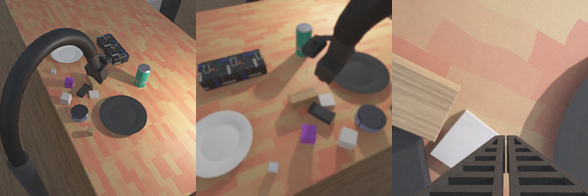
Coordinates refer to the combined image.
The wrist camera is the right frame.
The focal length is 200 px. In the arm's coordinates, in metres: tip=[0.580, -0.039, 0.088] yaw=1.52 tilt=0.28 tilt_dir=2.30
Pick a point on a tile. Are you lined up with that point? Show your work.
Tile: at (462, 139)
Going straight down, the gripper lands at: (488, 113)
Error right in the picture ≈ -0.024 m
Error up in the picture ≈ -0.020 m
Picture right, in the arm's axes = (cos(yaw), sin(yaw)) = (cos(1.52), sin(1.52)) = (0.051, 0.999)
Picture up, in the arm's axes = (-sin(yaw), cos(yaw)) = (-0.999, 0.051)
Move = error right * picture right + error up * picture up = -0.024 * (0.051, 0.999) + (-0.020) * (-0.999, 0.051) = (0.019, -0.025) m
Target = tip + move = (0.580, -0.039) + (0.019, -0.025) = (0.599, -0.064) m
Distance to move = sqrt(0.019^2 + (-0.025)^2) = 0.031 m
Lined up (within 0.02 m)? 0.031 >= 0.02, so no
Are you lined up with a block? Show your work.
Block: at (409, 94)
Going straight down, the gripper lands at: (488, 113)
Error right in the picture ≈ -0.055 m
Error up in the picture ≈ 0.024 m
Picture right, in the arm's axes = (cos(yaw), sin(yaw)) = (cos(1.52), sin(1.52)) = (0.051, 0.999)
Picture up, in the arm's axes = (-sin(yaw), cos(yaw)) = (-0.999, 0.051)
Move = error right * picture right + error up * picture up = -0.055 * (0.051, 0.999) + 0.024 * (-0.999, 0.051) = (-0.027, -0.054) m
Target = tip + move = (0.580, -0.039) + (-0.027, -0.054) = (0.553, -0.093) m
Distance to move = sqrt((-0.027)^2 + (-0.054)^2) = 0.060 m
Lined up (within 0.02 m)? 0.060 >= 0.02, so no
